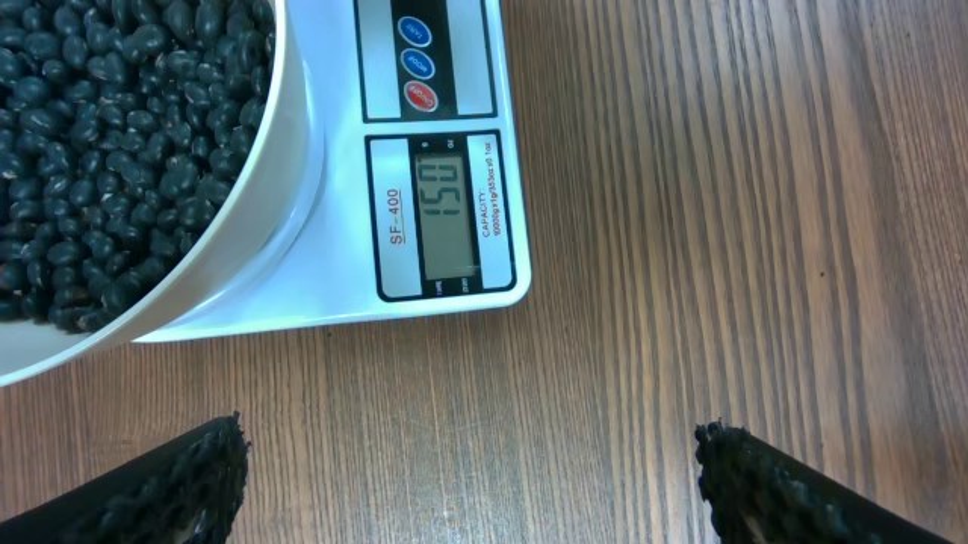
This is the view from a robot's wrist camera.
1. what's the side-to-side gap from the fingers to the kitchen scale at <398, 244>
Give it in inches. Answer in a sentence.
For the fingers to line up with the kitchen scale at <398, 244>, the hand should shift 1.4 inches left.
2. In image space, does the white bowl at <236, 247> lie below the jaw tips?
No.
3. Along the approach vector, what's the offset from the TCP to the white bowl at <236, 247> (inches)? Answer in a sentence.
The fingertips would draw even with the white bowl at <236, 247> after a forward move of 1.9 inches.
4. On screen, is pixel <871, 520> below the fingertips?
Yes.
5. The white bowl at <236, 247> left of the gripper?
Yes
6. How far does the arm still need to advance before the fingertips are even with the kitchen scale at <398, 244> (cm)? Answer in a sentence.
The remaining forward travel before the fingers are even with the kitchen scale at <398, 244> is 11.1 centimetres.
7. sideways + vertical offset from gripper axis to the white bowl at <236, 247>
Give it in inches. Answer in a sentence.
The in-plane displacement from the gripper axis to the white bowl at <236, 247> amounts to 2.6 inches left and 0.8 inches up.
